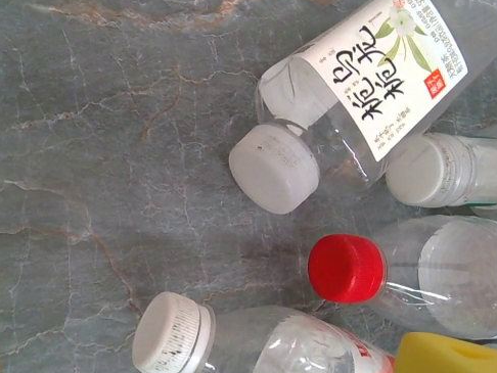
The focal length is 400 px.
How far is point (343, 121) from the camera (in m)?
0.174
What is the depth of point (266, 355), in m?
0.154
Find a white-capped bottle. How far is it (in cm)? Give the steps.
Position in the image: (371, 83)
Endpoints: (338, 25), (411, 132)
Span in the image = sqrt((411 - 338)^2 + (132 - 25)^2) = 130 px
Real span ≈ 6.0 cm
Distance = focal length * real span / span in the image = 400 * 6.0 / 130 = 18.5 cm
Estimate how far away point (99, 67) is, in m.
0.185
